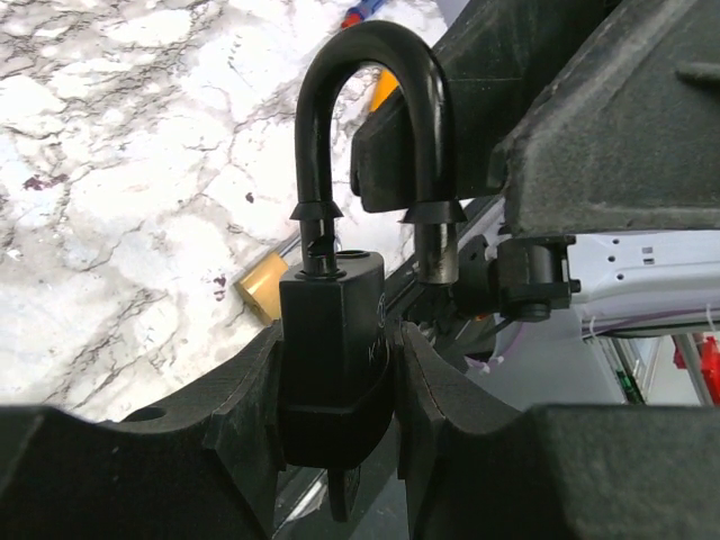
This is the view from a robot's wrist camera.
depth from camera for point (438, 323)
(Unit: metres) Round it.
Around 0.51 metres
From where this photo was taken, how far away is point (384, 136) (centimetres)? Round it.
Around 9 centimetres
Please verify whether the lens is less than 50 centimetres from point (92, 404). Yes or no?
Yes
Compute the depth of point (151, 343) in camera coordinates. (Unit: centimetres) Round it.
Around 31 centimetres
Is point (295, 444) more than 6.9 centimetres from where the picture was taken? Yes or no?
Yes
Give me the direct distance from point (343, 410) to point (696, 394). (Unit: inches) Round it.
Around 58 inches
